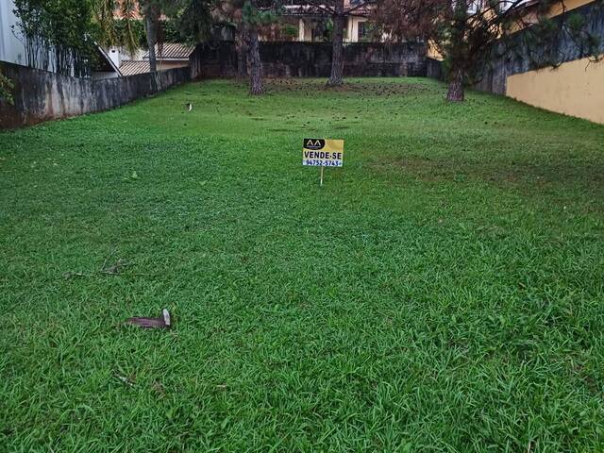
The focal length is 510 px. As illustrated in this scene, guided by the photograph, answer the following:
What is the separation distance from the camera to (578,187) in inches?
195

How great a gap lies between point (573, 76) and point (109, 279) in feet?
35.6

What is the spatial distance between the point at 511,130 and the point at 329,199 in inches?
235

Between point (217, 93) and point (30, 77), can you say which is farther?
point (217, 93)

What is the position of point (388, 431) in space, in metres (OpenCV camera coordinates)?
(0.32, 0.75, 1.86)

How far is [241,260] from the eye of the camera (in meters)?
3.31

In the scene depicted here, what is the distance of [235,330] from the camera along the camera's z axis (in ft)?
8.24

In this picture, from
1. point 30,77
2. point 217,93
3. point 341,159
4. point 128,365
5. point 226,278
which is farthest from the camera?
point 217,93

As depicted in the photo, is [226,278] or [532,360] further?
[226,278]

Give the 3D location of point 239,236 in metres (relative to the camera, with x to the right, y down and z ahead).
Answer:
(-0.46, 0.07, 3.76)

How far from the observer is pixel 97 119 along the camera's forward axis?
1072 cm

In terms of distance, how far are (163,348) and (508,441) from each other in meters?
1.49

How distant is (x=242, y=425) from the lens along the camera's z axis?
6.20 ft

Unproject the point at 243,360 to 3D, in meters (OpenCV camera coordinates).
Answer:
(-0.26, 0.60, 2.26)

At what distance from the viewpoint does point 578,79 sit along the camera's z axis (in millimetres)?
10453

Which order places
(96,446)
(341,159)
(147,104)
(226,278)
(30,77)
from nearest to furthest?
(96,446) → (226,278) → (341,159) → (30,77) → (147,104)

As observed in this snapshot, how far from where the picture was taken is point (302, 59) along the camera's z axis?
2467 centimetres

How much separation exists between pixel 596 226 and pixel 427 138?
15.6ft

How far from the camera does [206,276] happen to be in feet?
10.1

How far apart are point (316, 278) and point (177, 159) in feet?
13.9

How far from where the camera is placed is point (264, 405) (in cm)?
200

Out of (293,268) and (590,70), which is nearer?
(293,268)

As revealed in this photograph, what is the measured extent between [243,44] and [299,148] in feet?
49.2
